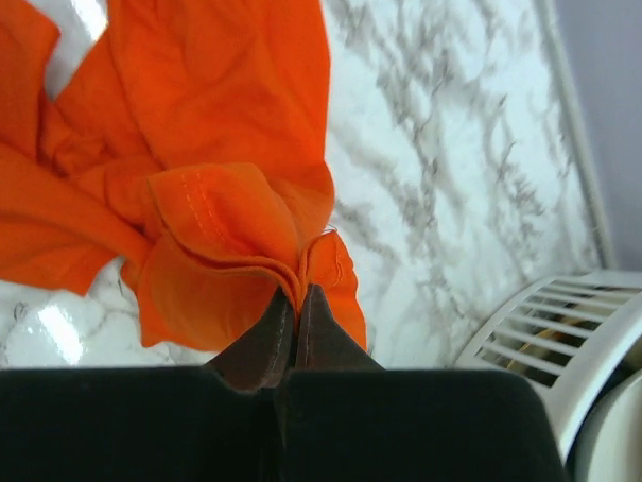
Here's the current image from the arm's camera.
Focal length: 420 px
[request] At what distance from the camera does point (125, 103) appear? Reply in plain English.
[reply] As far as I can tell, point (125, 103) is 12.1 in from the camera.
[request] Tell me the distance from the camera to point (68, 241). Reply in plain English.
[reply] From the viewpoint of this photo, point (68, 241) is 11.1 in away.
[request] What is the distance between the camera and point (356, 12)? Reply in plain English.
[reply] Measured from the camera, point (356, 12) is 14.9 in away.
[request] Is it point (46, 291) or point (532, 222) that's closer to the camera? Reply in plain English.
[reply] Between point (46, 291) and point (532, 222), the one closer to the camera is point (46, 291).
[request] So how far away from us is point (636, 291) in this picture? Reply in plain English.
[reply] The distance between the lens and point (636, 291) is 15.3 in.
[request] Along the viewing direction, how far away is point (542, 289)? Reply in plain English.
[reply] The distance from the camera to point (542, 289) comes out to 18.6 in.
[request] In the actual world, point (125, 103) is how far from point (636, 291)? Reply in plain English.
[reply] Point (125, 103) and point (636, 291) sit about 18.6 in from each other.
